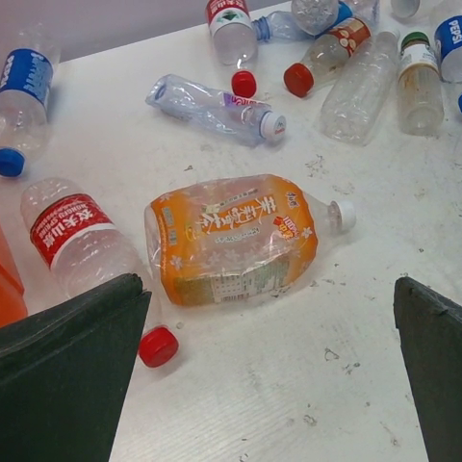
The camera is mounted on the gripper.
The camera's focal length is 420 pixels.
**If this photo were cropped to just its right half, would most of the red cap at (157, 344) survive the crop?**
no

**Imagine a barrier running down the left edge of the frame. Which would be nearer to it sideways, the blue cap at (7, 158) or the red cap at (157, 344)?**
the blue cap

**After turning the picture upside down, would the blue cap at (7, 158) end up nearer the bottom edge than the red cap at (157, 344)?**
yes

